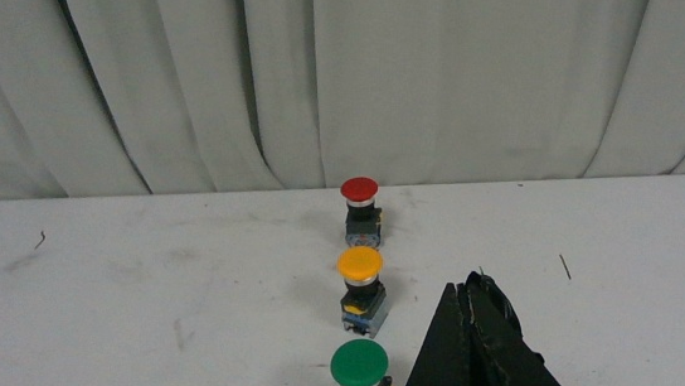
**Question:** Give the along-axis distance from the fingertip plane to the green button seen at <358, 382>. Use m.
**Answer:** Approximately 0.135 m.

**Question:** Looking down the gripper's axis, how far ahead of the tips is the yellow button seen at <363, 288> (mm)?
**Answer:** Approximately 244 mm.

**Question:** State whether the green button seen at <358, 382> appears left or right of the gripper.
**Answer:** Left.

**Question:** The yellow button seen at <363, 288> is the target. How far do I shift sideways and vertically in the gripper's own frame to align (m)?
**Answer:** Left by 0.041 m, down by 0.220 m.

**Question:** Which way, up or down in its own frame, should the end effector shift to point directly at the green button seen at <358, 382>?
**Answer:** Down.

